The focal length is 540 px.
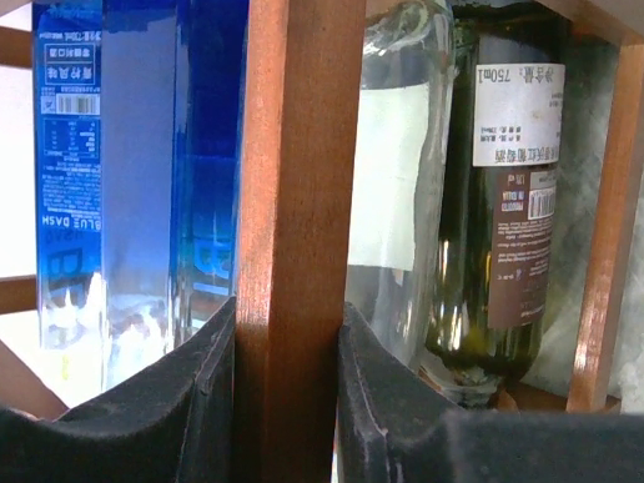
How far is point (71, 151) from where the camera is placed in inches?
12.04

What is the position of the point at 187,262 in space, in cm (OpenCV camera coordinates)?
(-6.1, 1.0, 24.4)

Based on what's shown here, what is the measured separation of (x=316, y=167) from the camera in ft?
0.37

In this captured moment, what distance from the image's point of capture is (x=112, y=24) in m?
0.25

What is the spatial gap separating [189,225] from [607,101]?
22.4 centimetres

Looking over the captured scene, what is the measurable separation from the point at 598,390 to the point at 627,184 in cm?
10.3

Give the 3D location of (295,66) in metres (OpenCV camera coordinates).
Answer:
(-0.005, -0.034, 0.105)

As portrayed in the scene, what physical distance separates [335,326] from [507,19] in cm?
19.6

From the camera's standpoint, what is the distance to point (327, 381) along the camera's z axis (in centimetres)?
12.0

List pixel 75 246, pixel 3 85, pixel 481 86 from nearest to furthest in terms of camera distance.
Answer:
pixel 481 86 < pixel 75 246 < pixel 3 85

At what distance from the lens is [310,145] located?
0.11 metres

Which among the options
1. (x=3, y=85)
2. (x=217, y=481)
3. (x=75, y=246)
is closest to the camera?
(x=217, y=481)

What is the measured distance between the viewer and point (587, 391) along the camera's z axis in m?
0.27

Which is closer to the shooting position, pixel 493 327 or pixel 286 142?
pixel 286 142

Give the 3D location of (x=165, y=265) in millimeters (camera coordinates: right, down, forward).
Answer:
(-72, 11, 246)

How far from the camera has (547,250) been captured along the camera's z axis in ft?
0.92

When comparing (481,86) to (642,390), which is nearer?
(481,86)

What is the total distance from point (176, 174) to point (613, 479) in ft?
0.75

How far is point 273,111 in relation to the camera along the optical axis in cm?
10.5

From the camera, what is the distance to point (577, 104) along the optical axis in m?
0.30

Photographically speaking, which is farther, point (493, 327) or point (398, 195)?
point (493, 327)

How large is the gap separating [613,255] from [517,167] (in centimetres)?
6.2

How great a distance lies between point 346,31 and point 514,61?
166mm
